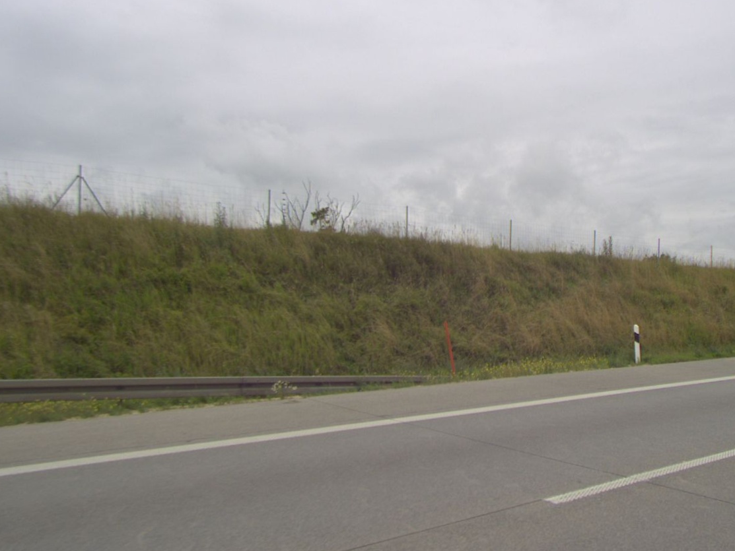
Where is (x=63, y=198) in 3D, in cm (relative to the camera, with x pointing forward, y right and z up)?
(1781, -751, 184)

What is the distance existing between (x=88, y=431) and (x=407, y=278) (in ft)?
42.2

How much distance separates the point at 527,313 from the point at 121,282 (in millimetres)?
11932

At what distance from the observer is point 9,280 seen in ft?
49.0

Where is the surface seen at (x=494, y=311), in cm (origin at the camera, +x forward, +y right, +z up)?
(2039, 402, -107)

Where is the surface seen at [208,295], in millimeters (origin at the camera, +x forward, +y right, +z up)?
(16487, -3765, -498)

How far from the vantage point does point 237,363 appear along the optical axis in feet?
48.9

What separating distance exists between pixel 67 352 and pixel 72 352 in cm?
12

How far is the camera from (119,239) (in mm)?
17154

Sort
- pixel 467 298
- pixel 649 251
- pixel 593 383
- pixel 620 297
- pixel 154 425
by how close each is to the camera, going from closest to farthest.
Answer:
pixel 154 425 → pixel 593 383 → pixel 467 298 → pixel 620 297 → pixel 649 251

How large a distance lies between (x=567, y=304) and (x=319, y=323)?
973cm

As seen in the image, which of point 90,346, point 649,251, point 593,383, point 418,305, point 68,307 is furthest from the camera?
point 649,251

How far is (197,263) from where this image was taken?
17068 millimetres

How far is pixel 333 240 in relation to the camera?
68.0ft

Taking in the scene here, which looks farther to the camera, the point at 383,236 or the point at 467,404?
the point at 383,236

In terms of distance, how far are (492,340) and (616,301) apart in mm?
7932

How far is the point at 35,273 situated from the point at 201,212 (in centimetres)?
523

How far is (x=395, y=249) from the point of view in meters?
21.4

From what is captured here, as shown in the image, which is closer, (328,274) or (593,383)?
(593,383)

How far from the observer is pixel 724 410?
896 centimetres

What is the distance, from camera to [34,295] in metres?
14.9

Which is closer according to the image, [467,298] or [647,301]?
[467,298]

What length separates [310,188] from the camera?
1382 inches
